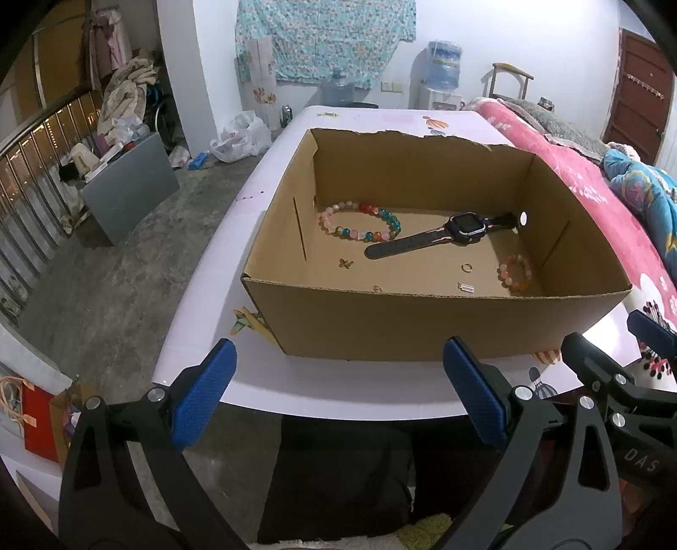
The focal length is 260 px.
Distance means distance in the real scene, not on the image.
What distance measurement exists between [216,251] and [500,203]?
0.392 metres

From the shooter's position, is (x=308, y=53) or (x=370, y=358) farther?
(x=308, y=53)

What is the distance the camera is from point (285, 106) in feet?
5.666

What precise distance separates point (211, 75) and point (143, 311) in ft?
4.835

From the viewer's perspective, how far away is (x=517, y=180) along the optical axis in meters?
0.279

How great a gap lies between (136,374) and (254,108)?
191.0cm

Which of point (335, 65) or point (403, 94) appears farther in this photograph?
point (403, 94)

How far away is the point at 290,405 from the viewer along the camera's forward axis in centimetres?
19.2

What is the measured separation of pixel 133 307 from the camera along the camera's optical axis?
2.662 feet

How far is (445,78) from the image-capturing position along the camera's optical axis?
4.565ft

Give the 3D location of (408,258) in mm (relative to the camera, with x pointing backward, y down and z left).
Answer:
(-284, -12, -75)

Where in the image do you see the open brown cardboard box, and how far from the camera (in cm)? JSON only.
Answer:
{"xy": [423, 322], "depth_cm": 14.6}

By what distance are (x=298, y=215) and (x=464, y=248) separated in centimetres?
19.9

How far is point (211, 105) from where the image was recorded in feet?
4.214

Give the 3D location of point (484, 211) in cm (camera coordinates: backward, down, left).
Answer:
(-32.6, -8.3, -20.7)

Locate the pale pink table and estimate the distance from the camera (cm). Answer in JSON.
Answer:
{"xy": [296, 389], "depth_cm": 20.1}

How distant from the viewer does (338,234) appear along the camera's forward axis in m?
0.309

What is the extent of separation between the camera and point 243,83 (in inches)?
60.20
